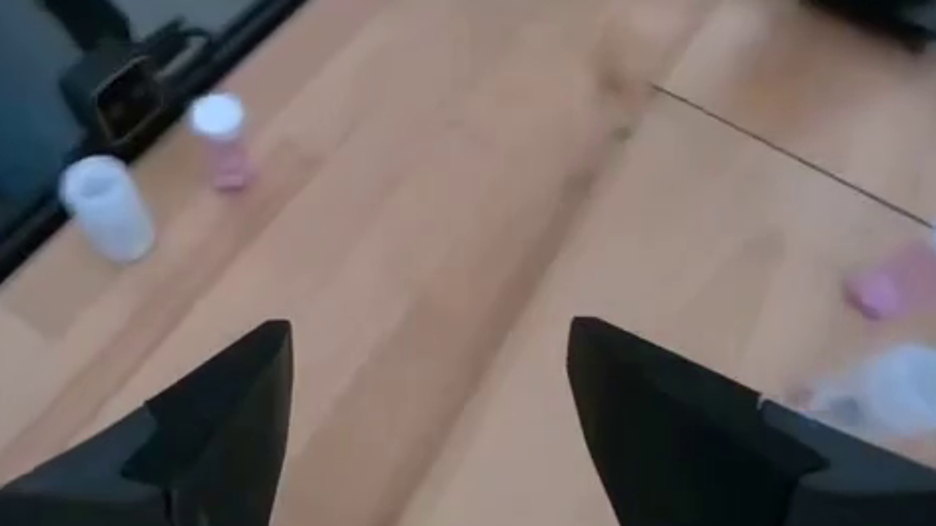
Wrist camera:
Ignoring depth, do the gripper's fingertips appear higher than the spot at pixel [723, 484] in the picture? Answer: Yes.
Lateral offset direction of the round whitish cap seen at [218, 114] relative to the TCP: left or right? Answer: For the round whitish cap seen at [218, 114], it's left.
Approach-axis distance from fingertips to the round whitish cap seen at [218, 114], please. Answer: About 24.5 cm along the axis.
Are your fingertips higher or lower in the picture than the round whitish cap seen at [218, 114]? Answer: In the picture, the fingertips appear lower than the round whitish cap seen at [218, 114].
